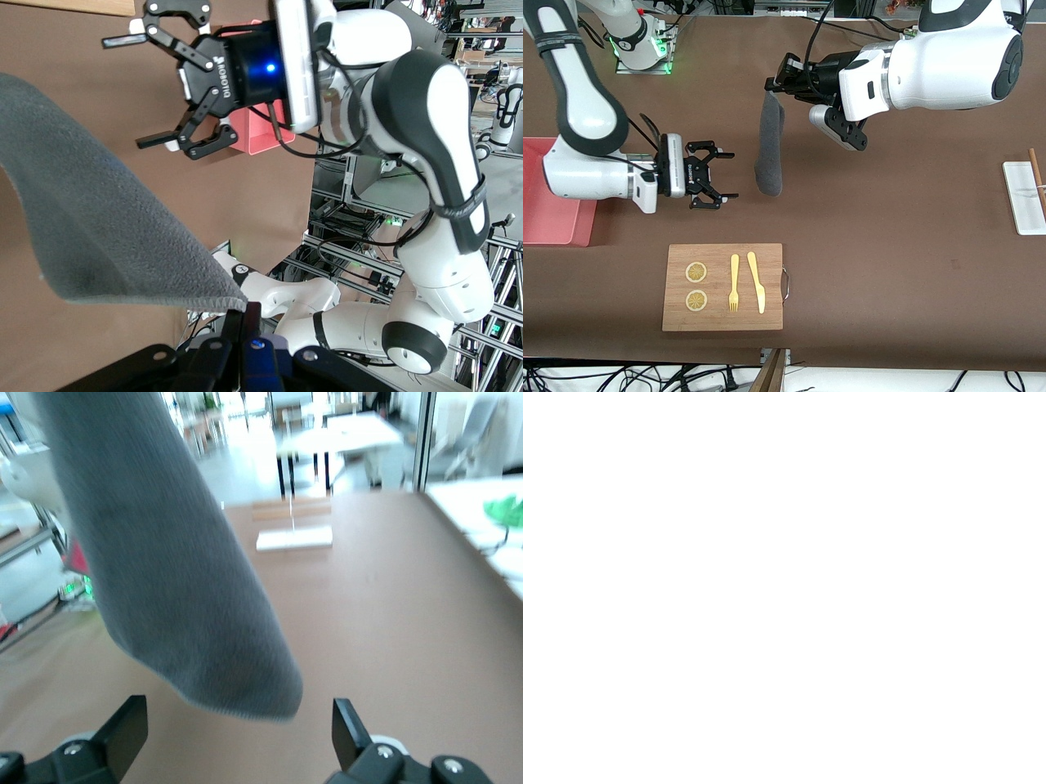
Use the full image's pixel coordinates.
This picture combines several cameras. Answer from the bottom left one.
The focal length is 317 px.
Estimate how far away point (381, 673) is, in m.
0.523
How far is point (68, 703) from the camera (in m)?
0.569
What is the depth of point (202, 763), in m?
0.441
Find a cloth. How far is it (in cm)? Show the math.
Location: (172, 580)
Endpoints: (94, 585), (227, 523)
Apparent size = sqrt((227 - 94)**2 + (585 - 523)**2) = 147 px
True size ~ 7.8 cm
Depth = focal length * true size / apparent size = 317 * 7.8 / 147 = 16.8 cm
